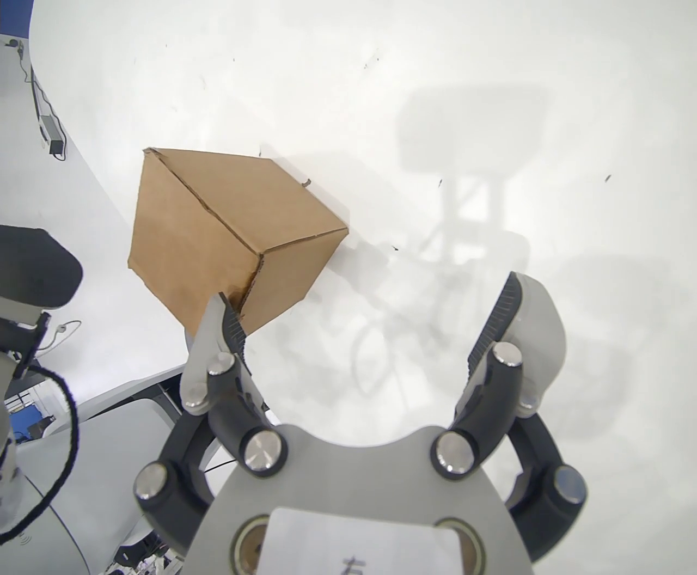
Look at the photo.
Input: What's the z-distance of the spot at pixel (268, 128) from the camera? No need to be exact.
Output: around 17 cm
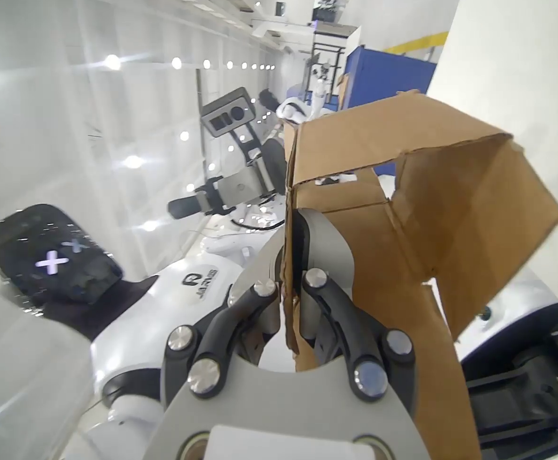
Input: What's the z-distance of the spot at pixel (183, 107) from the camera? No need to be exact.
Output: around 488 cm
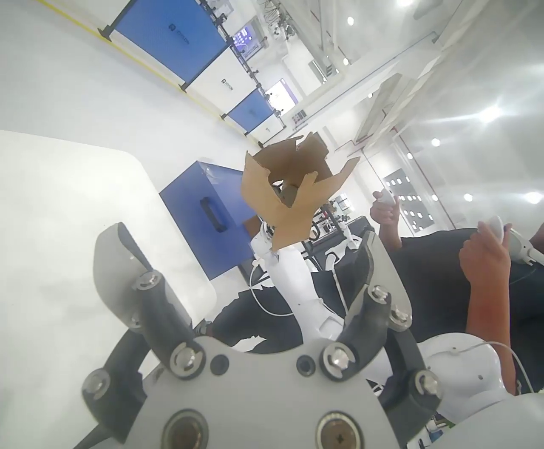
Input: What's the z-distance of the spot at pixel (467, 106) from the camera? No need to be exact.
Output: around 378 cm
